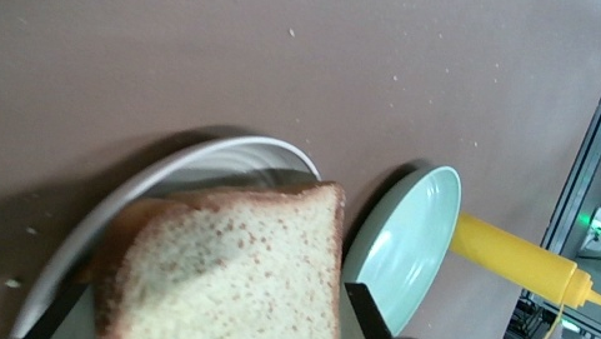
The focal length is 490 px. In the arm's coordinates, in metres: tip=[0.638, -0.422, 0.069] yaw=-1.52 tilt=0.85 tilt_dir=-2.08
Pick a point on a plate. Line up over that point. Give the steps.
Plate: pixel (396, 254)
Going straight down, the gripper lands at: (168, 255)
Offset right in the image ≈ 0.285 m
Offset up in the image ≈ -0.230 m
Image right, in the arm's axes = (cos(yaw), sin(yaw)) = (cos(-1.52), sin(-1.52)) = (0.051, -0.999)
Image up, in the arm's axes = (-sin(yaw), cos(yaw)) = (0.999, 0.051)
Move = offset right × image right + offset up × image up = 0.285 × (0.051, -0.999) + (-0.230) × (0.999, 0.051) = (-0.215, -0.296) m
Goal = tip + move = (0.638, -0.422) + (-0.215, -0.296) = (0.423, -0.718) m
Length of the move = √((-0.215)² + (-0.296)²) = 0.366 m
Already lined up (within 0.02 m)? 0.366 ≥ 0.02, so no
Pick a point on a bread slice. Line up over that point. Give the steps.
Bread slice: pixel (218, 279)
Going straight down, the gripper lands at: (168, 255)
Offset right in the image ≈ 0.017 m
Offset up in the image ≈ -0.021 m
Image right, in the arm's axes = (cos(yaw), sin(yaw)) = (cos(-1.52), sin(-1.52)) = (0.051, -0.999)
Image up, in the arm's axes = (-sin(yaw), cos(yaw)) = (0.999, 0.051)
Move = offset right × image right + offset up × image up = 0.017 × (0.051, -0.999) + (-0.021) × (0.999, 0.051) = (-0.020, -0.018) m
Goal = tip + move = (0.638, -0.422) + (-0.020, -0.018) = (0.618, -0.440) m
Length of the move = √((-0.020)² + (-0.018)²) = 0.027 m
Already lined up (within 0.02 m)? 0.027 ≥ 0.02, so no
